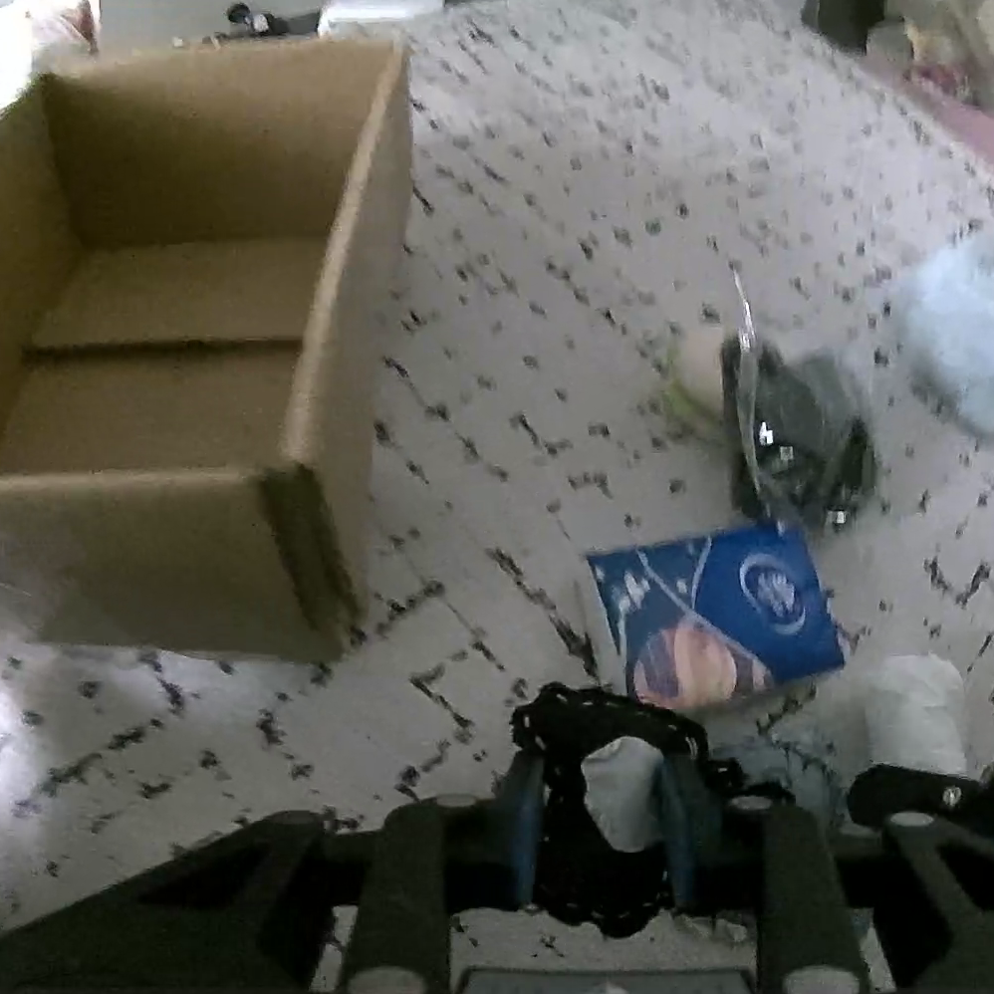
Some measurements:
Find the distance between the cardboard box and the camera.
0.215 m.
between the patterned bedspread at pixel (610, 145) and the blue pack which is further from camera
The patterned bedspread.
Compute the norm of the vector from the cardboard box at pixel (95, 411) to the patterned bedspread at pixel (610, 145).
0.289 m.
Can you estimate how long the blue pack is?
0.074 m.
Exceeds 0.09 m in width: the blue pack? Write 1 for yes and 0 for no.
0
